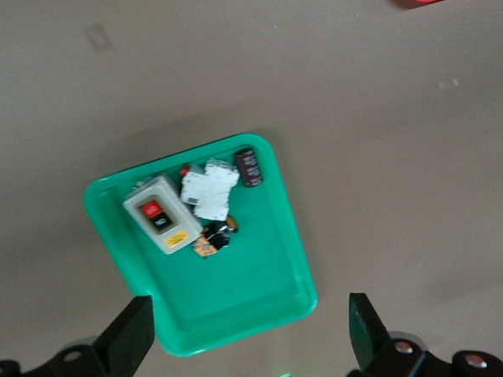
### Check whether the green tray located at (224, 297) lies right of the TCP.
No

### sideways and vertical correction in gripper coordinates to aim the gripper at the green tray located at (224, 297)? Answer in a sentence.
It's 7.3cm left and 17.8cm down in the gripper's frame.

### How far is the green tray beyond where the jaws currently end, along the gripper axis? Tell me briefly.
About 37.9cm along the axis.

